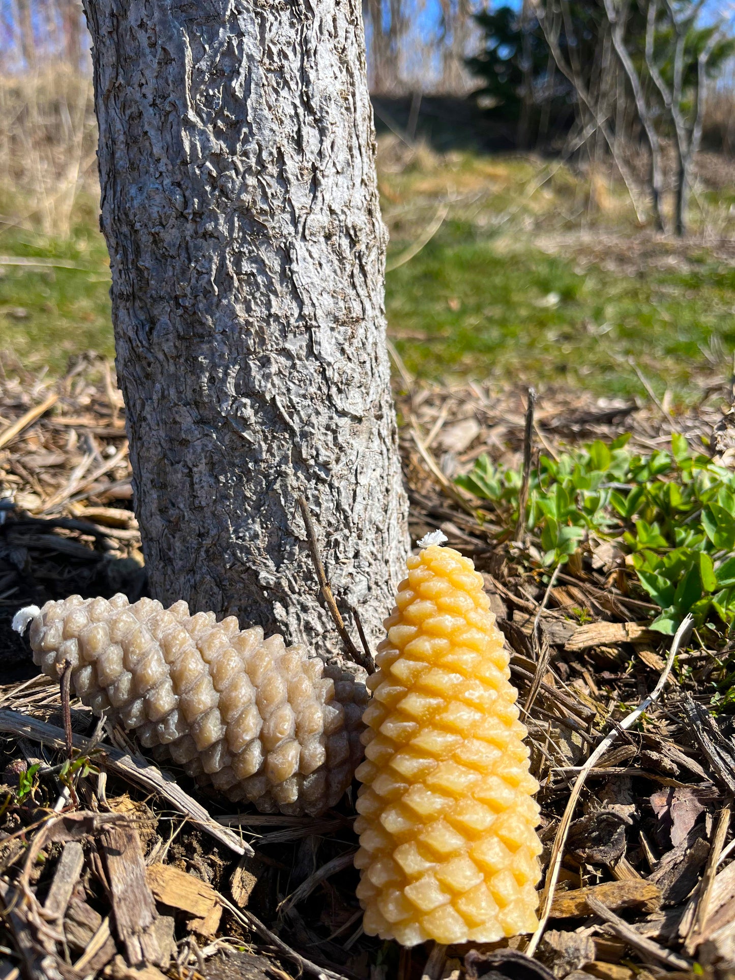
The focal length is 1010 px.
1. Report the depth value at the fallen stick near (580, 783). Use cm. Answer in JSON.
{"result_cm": 29.0}
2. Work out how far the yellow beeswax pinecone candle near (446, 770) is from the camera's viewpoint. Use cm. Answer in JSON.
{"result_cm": 25.4}
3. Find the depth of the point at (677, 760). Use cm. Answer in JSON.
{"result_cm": 30.2}
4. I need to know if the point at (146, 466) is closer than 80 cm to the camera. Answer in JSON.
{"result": true}
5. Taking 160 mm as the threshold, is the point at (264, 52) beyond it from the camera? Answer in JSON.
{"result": true}
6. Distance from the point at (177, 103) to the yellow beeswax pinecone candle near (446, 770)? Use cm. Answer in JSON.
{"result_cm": 19.5}
